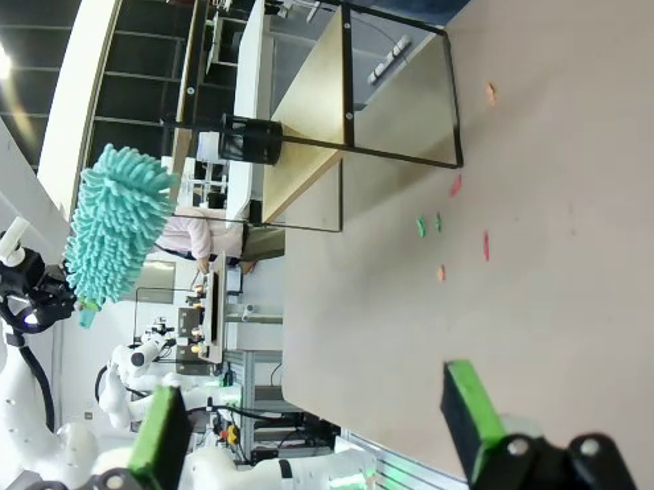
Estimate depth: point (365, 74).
2.35 metres
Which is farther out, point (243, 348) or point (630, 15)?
point (243, 348)
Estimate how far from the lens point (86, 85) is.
5.29 metres
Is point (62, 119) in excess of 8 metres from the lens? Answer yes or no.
no
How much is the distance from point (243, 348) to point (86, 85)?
4.48 metres
